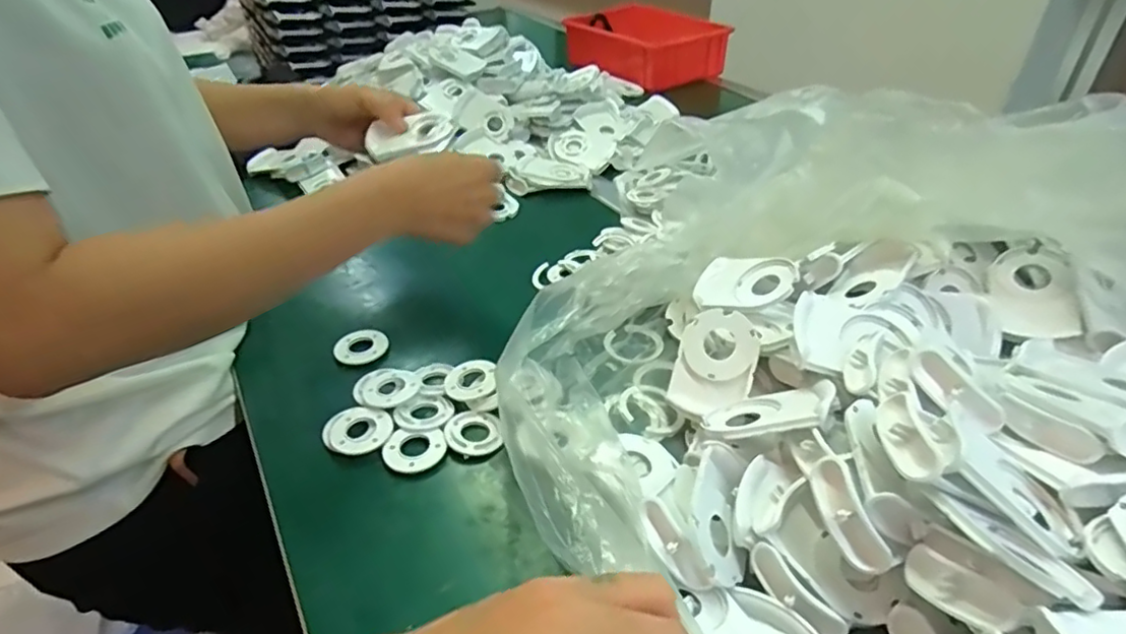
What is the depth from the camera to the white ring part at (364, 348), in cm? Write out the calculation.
Edges: (333, 355), (389, 340)
Physical size parallel to the image plane ≈ 5.1 cm
Size in pixels = √((389 − 333)² + (355 − 340)²) = 58 px
Focal length ≈ 620 px
Depth = focal length × physical size ÷ size in pixels = 620 × 5.1 ÷ 58 = 54.5 cm
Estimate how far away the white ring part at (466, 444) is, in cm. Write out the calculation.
Edges: (443, 434), (500, 434)
Physical size parallel to the image plane ≈ 4.2 cm
Size in pixels = 500 − 443 = 57 px
Depth = focal length × physical size ÷ size in pixels = 620 × 4.2 ÷ 57 = 45.7 cm
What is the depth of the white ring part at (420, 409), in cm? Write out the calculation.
Edges: (393, 417), (454, 406)
Physical size parallel to the image plane ≈ 4.8 cm
Size in pixels = √((454 − 393)² + (417 − 406)²) = 62 px
Depth = focal length × physical size ÷ size in pixels = 620 × 4.8 ÷ 62 = 48.0 cm
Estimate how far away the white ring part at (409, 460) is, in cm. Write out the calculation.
Edges: (381, 451), (446, 451)
Physical size parallel to the image plane ≈ 4.7 cm
Size in pixels = 446 − 381 = 65 px
Depth = focal length × physical size ÷ size in pixels = 620 × 4.7 ÷ 65 = 44.8 cm
